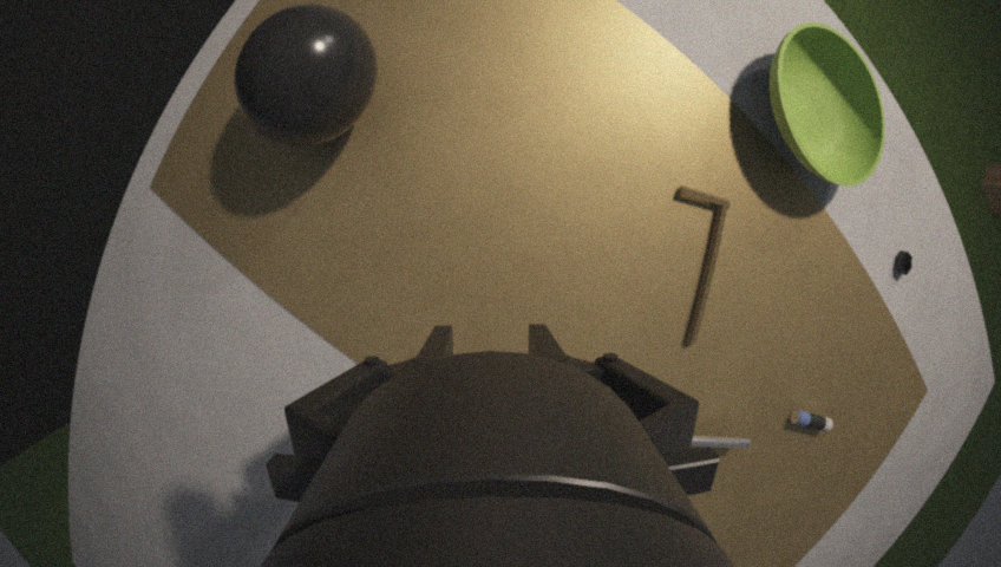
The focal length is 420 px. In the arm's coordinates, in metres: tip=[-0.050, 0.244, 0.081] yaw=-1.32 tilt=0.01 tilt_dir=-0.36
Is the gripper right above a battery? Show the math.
Battery: pixel (811, 421)
Where the gripper would land: (489, 313)
Error right in the image: about 0.223 m
Error up in the image: about -0.083 m
Image right, in the arm's axes = (cos(yaw), sin(yaw)) = (cos(-1.32), sin(-1.32)) = (0.248, -0.969)
Image up, in the arm's axes = (-sin(yaw), cos(yaw)) = (0.969, 0.248)
Move = error right * image right + error up * image up = 0.223 * (0.248, -0.969) + (-0.083) * (0.969, 0.248) = (-0.025, -0.237) m
New position = tip + move = (-0.050, 0.244) + (-0.025, -0.237) = (-0.075, 0.007) m
Length of the move = sqrt((-0.025)^2 + (-0.237)^2) = 0.238 m
Lined up (within 0.02 m)? 0.238 >= 0.02, so no
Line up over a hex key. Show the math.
Hex key: pixel (712, 253)
Where the gripper would land: (489, 313)
Error right in the image: about 0.121 m
Error up in the image: about 0.032 m
Image right, in the arm's axes = (cos(yaw), sin(yaw)) = (cos(-1.32), sin(-1.32)) = (0.248, -0.969)
Image up, in the arm's axes = (-sin(yaw), cos(yaw)) = (0.969, 0.248)
Move = error right * image right + error up * image up = 0.121 * (0.248, -0.969) + 0.032 * (0.969, 0.248) = (0.061, -0.109) m
New position = tip + move = (-0.050, 0.244) + (0.061, -0.109) = (0.011, 0.135) m
Length of the move = sqrt(0.061^2 + (-0.109)^2) = 0.125 m
Lined up before moving (within 0.02 m)? 0.125 >= 0.02, so no
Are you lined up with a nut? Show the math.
Nut: pixel (903, 262)
Where the gripper would land: (489, 313)
Error right in the image: about 0.312 m
Error up in the image: about 0.029 m
Image right, in the arm's axes = (cos(yaw), sin(yaw)) = (cos(-1.32), sin(-1.32)) = (0.248, -0.969)
Image up, in the arm's axes = (-sin(yaw), cos(yaw)) = (0.969, 0.248)
Move = error right * image right + error up * image up = 0.312 * (0.248, -0.969) + 0.029 * (0.969, 0.248) = (0.105, -0.295) m
New position = tip + move = (-0.050, 0.244) + (0.105, -0.295) = (0.055, -0.051) m
Length of the move = sqrt(0.105^2 + (-0.295)^2) = 0.313 m
Lined up (within 0.02 m)? 0.313 >= 0.02, so no
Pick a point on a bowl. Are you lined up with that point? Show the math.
Bowl: pixel (828, 104)
Where the gripper would land: (489, 313)
Error right in the image: about 0.218 m
Error up in the image: about 0.132 m
Image right, in the arm's axes = (cos(yaw), sin(yaw)) = (cos(-1.32), sin(-1.32)) = (0.248, -0.969)
Image up, in the arm's axes = (-sin(yaw), cos(yaw)) = (0.969, 0.248)
Move = error right * image right + error up * image up = 0.218 * (0.248, -0.969) + 0.132 * (0.969, 0.248) = (0.182, -0.179) m
New position = tip + move = (-0.050, 0.244) + (0.182, -0.179) = (0.132, 0.065) m
Length of the move = sqrt(0.182^2 + (-0.179)^2) = 0.255 m
Lined up (within 0.02 m)? 0.255 >= 0.02, so no
